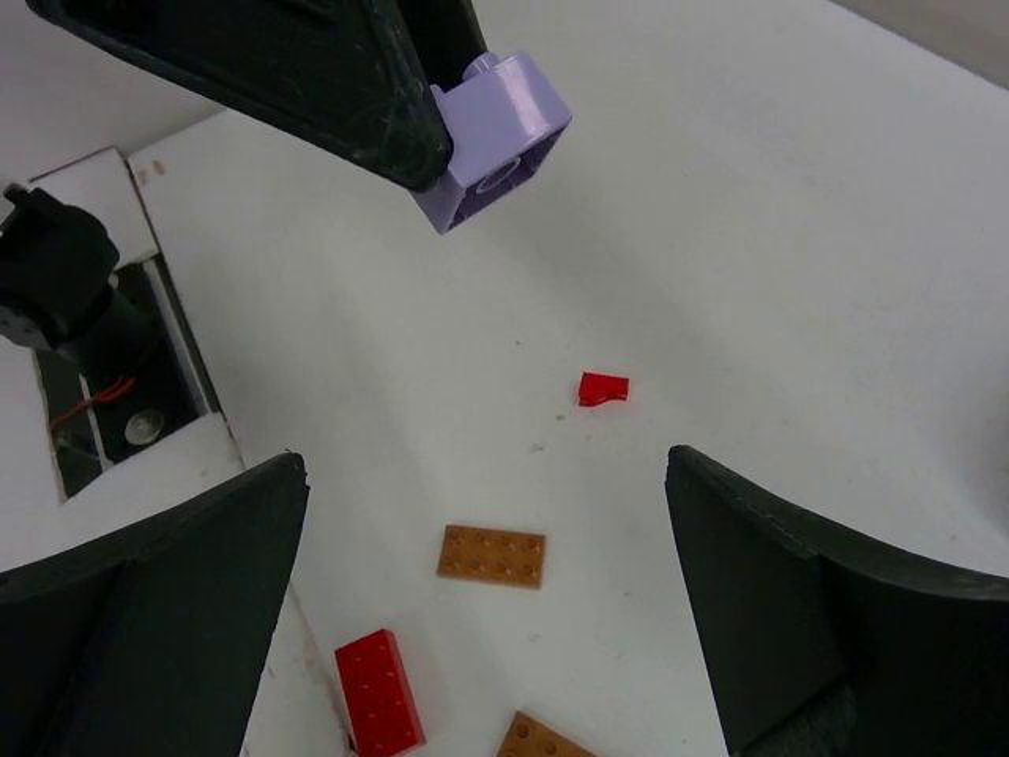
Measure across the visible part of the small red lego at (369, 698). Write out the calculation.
Actual span ≈ 3.5 cm
Endpoints: (347, 705), (409, 686)
Apparent span = √((409 − 347)² + (705 − 686)²) = 65 px
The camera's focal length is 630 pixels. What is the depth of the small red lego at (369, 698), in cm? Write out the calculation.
Distance from the camera = focal length × actual span / apparent span = 630 × 3.5 / 65 = 33.9 cm
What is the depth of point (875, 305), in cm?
43.8
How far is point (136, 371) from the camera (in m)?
0.496
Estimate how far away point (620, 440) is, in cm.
41.5
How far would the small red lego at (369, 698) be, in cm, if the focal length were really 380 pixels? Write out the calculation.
Distance from the camera = focal length × actual span / apparent span = 380 × 3.5 / 65 = 20.5 cm
